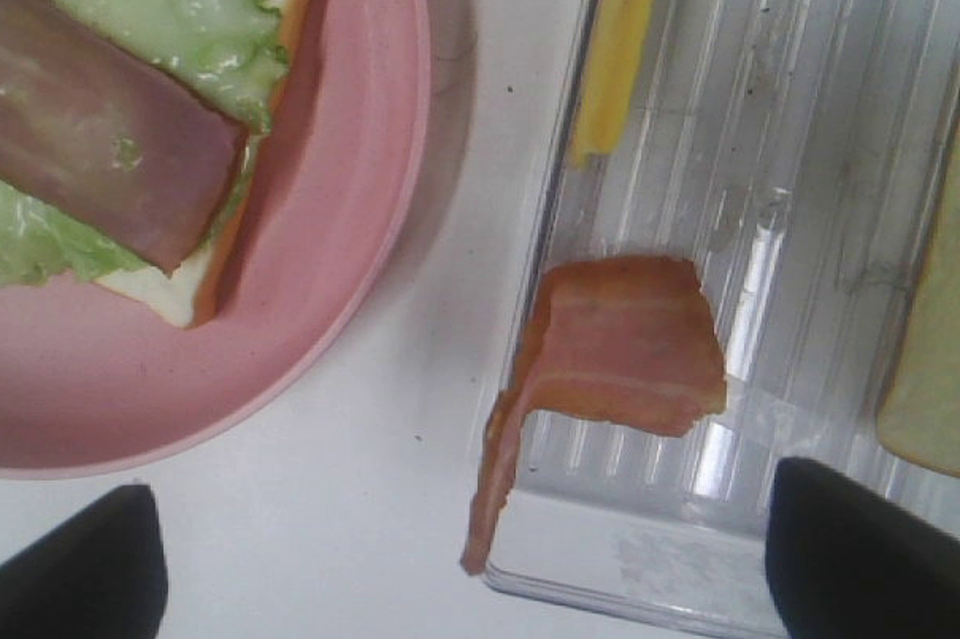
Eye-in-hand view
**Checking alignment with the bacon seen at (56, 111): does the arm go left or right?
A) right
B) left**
B

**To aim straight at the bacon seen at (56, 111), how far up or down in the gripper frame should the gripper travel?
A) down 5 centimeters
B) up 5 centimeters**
B

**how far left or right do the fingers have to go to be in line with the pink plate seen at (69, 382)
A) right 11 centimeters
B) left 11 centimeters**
B

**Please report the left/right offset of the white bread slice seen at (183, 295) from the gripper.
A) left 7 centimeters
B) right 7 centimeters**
A

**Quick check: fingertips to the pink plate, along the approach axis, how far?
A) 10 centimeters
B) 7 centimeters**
A

